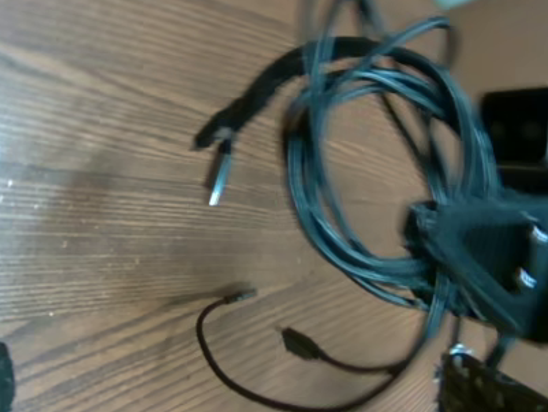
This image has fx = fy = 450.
<question>Measure how far the surface at (176, 367) and the surface at (127, 123) are from each other. Measure in meters.</question>
<answer>0.181 m.</answer>
<question>What is the direct line distance between the surface at (409, 163) and the surface at (205, 86)? Measure in meters.</question>
<answer>0.440 m.</answer>
<question>Which is closer: the surface at (205, 86), the surface at (52, 60)?</question>
<answer>The surface at (52, 60).</answer>
<question>Estimate the camera's range to the surface at (127, 123). Measure in meters.</question>
<answer>0.312 m.</answer>
<question>the depth at the surface at (409, 163)? Measure in meters.</question>
<answer>0.726 m.</answer>
<question>What distance separates the surface at (256, 258) from the camera? Measure in meters.</question>
<answer>0.405 m.</answer>
<question>Is the surface at (56, 112) nearer to the camera than the surface at (176, 367), or the other way round?</question>
<answer>The surface at (56, 112).</answer>
<question>Find the distance between the surface at (56, 112) and the surface at (256, 258). Measure in meters.</question>
<answer>0.210 m.</answer>
